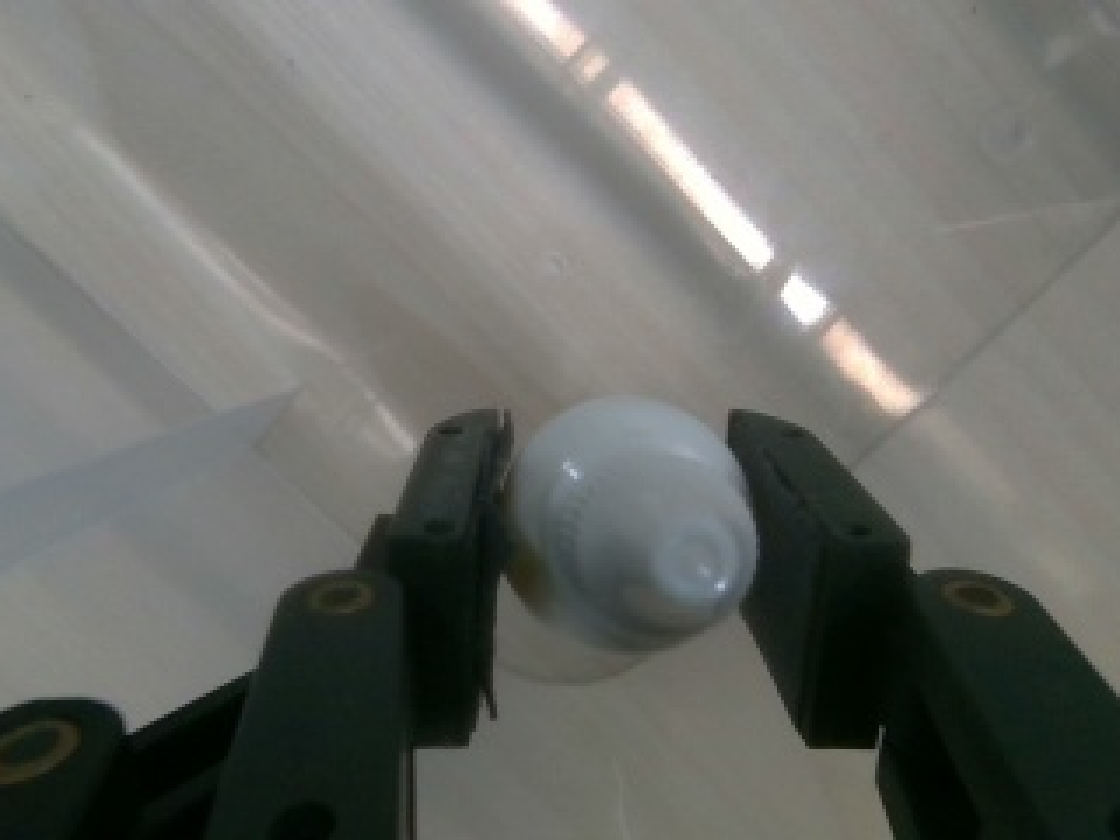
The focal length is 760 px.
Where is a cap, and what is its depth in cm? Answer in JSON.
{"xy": [635, 526], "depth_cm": 7.5}
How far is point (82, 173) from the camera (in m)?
0.150
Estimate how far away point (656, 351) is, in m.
0.156
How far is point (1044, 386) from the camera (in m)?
0.157
